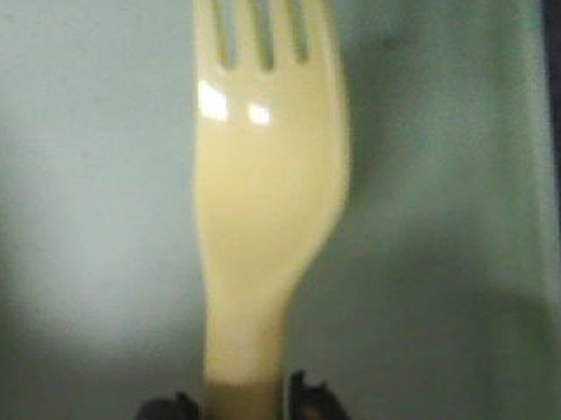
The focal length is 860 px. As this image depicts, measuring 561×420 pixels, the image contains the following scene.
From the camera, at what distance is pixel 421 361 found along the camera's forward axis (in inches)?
5.59

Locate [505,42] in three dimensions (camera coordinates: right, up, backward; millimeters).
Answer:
(36, 27, -141)

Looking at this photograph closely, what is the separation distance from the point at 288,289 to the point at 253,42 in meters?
0.036

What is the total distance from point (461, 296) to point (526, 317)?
10 mm

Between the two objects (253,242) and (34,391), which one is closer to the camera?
(253,242)

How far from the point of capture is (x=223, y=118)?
0.124m

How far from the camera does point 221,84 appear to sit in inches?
4.90

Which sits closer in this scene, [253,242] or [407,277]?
[253,242]

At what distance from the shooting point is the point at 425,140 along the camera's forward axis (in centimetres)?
14.5

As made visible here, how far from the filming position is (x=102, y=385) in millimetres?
141

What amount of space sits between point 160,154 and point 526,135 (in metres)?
0.059

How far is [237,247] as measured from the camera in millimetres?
119

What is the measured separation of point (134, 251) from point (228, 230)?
0.094ft

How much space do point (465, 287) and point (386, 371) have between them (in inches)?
0.74

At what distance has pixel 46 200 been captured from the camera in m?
0.143

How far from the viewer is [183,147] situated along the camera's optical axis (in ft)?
0.472

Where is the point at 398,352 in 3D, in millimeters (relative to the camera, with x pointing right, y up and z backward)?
(19, -23, -142)

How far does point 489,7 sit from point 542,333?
0.053 metres

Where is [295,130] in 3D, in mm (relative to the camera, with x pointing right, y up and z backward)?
(2, 11, -122)

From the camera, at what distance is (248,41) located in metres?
0.125
